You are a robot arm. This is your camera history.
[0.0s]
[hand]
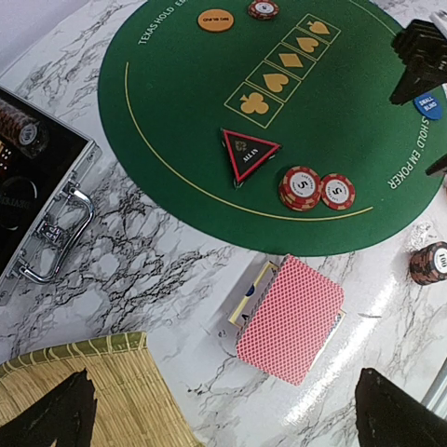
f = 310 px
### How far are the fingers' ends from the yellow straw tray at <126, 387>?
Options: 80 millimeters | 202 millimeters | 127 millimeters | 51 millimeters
202 millimeters

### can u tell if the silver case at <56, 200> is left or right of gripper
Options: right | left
left

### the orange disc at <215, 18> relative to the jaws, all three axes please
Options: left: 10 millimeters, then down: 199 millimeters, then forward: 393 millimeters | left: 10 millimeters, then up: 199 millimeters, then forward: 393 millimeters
left: 10 millimeters, then up: 199 millimeters, then forward: 393 millimeters

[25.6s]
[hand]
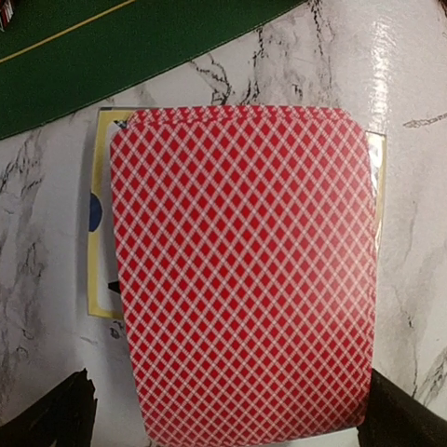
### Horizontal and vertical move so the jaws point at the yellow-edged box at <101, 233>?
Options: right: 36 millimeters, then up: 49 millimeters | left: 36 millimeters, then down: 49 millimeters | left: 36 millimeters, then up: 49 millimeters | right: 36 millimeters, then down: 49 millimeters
left: 36 millimeters, then up: 49 millimeters

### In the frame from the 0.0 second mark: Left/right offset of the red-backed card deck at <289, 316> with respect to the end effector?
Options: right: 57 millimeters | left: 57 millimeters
right: 57 millimeters

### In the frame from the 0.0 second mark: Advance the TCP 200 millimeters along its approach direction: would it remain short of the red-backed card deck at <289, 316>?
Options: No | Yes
No

